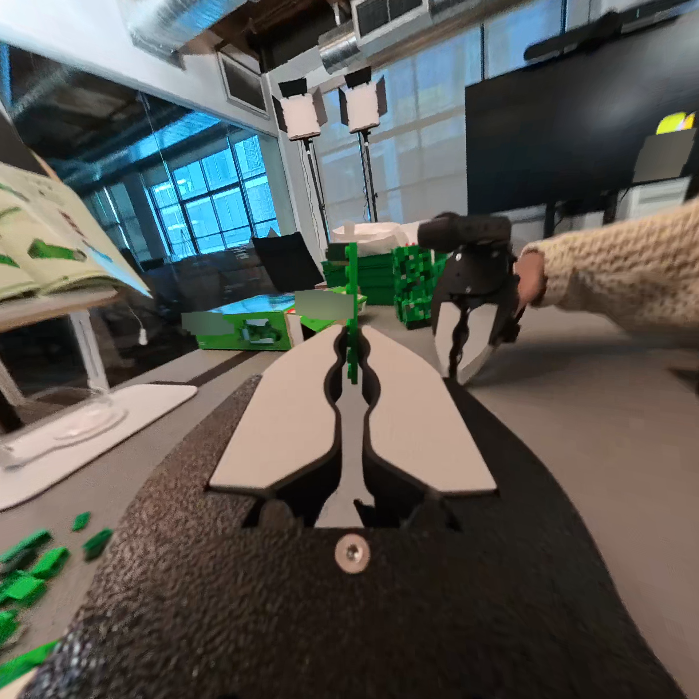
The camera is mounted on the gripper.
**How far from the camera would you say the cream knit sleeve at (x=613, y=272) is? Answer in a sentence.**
The cream knit sleeve at (x=613, y=272) has a depth from the camera of 29.1 centimeters.

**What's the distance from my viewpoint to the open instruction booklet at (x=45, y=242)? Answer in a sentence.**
The open instruction booklet at (x=45, y=242) sits 31.0 centimeters from the camera.

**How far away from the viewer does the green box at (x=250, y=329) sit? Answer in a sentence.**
Along the camera's viewing axis, the green box at (x=250, y=329) is 56.2 centimeters out.

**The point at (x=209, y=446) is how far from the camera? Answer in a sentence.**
The point at (x=209, y=446) lies at roughly 7.2 centimeters from the camera.

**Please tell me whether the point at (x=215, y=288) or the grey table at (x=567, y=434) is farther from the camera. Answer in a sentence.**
Between the grey table at (x=567, y=434) and the point at (x=215, y=288), the one that lies farther from the camera is the point at (x=215, y=288).

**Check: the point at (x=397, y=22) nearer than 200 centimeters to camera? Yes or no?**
no

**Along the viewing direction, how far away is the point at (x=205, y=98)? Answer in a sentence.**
Measured from the camera, the point at (x=205, y=98) is 298.8 centimeters away.

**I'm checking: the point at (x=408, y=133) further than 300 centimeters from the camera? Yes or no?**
yes

